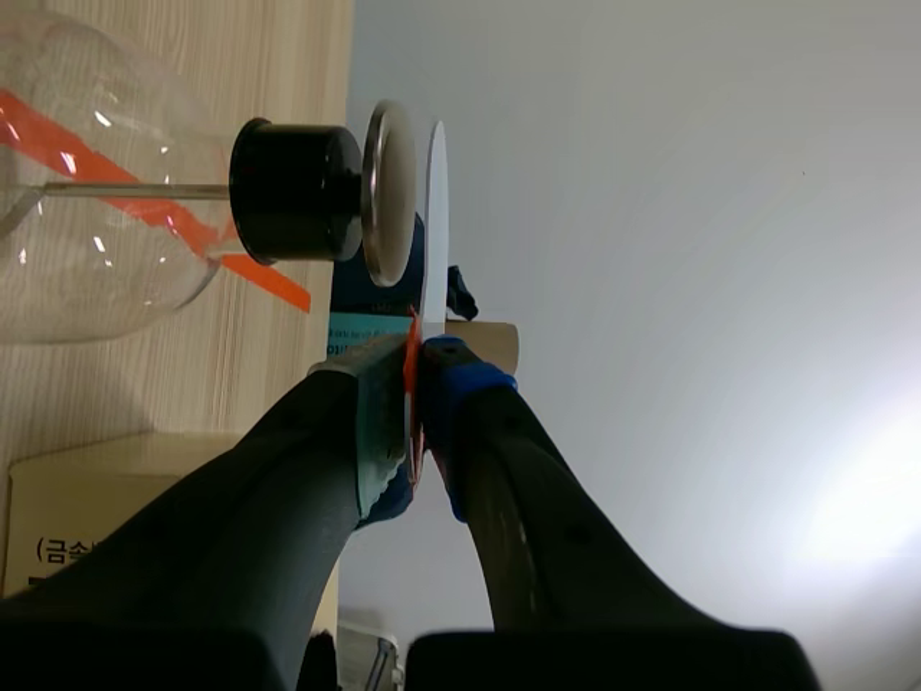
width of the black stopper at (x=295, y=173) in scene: 3.3 centimetres
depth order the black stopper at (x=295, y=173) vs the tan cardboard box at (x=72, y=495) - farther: the tan cardboard box
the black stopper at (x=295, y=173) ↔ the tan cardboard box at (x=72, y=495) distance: 15.8 centimetres
